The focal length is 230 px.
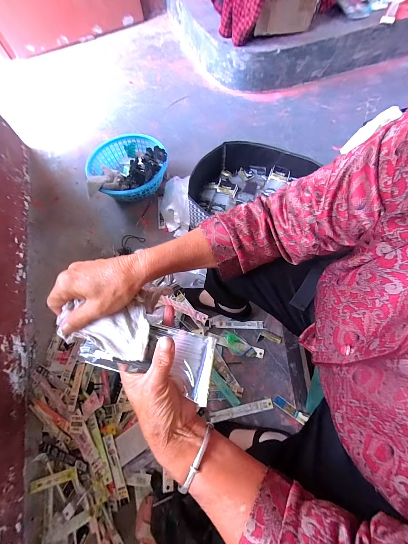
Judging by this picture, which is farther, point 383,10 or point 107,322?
point 383,10

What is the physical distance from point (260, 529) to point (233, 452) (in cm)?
5.5

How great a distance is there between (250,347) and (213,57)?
1.483 meters

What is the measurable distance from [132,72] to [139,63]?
0.074 m

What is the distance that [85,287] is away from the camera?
0.240m

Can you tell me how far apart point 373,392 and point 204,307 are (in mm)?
599

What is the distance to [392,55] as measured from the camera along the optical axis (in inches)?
52.10

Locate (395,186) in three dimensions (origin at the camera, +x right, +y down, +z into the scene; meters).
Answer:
(0.138, -0.062, 0.167)

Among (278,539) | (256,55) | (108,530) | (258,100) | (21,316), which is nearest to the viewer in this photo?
(278,539)

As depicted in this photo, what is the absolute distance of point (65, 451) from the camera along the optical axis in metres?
0.643

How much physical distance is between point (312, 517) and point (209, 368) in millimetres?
147

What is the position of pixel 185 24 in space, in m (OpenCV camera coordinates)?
(-0.113, -1.531, 1.431)

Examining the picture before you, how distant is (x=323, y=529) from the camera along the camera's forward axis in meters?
0.191

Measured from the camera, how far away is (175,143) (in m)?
1.172

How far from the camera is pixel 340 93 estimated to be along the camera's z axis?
125.0 centimetres

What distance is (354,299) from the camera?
0.215m

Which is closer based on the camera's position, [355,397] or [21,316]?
[355,397]

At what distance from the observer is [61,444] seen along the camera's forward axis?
653mm

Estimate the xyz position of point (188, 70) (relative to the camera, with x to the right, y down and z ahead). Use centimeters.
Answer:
(-9.5, -123.2, 142.0)

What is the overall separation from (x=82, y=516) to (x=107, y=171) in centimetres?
109.4

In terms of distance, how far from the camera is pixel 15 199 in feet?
3.147

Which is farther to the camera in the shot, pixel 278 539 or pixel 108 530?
pixel 108 530

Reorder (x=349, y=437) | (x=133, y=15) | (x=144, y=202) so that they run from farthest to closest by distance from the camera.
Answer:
(x=133, y=15) → (x=144, y=202) → (x=349, y=437)
